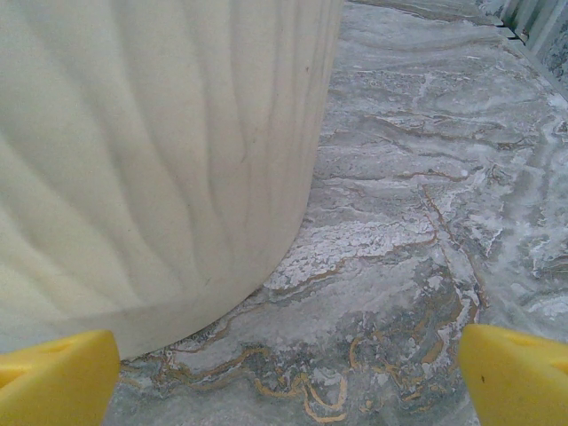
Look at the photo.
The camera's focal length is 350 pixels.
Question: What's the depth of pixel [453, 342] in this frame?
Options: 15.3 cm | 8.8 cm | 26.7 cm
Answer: 15.3 cm

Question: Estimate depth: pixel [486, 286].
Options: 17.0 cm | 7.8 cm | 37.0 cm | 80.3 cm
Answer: 17.0 cm

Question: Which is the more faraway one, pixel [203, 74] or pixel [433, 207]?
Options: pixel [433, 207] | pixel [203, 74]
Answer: pixel [433, 207]

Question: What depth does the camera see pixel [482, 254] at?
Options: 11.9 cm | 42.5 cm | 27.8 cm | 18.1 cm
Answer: 18.1 cm

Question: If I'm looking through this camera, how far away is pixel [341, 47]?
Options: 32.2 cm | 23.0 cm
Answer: 32.2 cm

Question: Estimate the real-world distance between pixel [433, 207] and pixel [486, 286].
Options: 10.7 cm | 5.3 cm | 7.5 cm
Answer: 5.3 cm

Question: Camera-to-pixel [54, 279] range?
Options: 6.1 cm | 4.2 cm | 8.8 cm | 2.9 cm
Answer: 8.8 cm

